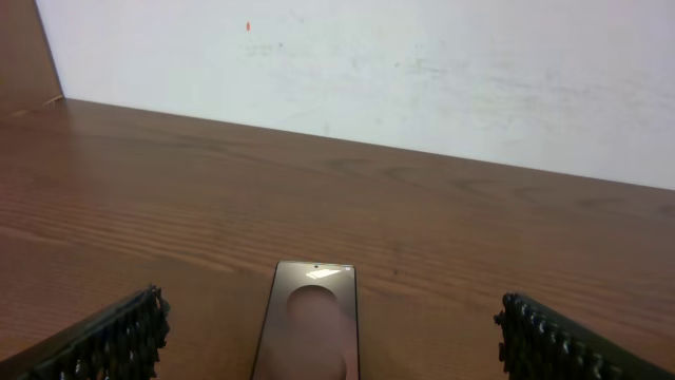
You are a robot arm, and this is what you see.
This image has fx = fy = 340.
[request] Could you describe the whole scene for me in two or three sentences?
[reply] A brown wood-grain surface stretches back to a white wall with some faint marks and a small red spot on it. Near the bottom of the view lies a slim, reflective rectangular object that looks like a phone. Dark, ridged gripper fingers poke in from the lower left and lower right.
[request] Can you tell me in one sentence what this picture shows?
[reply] A flat, shiny rectangular object that looks like a smartphone lies on a brown wooden surface, with two dark ridged gripper fingers reaching in from the sides.
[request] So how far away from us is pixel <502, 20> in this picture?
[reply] 50.6cm
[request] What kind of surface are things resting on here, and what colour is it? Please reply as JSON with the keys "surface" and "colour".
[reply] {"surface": "wood-grain tabletop", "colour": "brown"}
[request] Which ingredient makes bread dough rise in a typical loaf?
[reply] Yeast
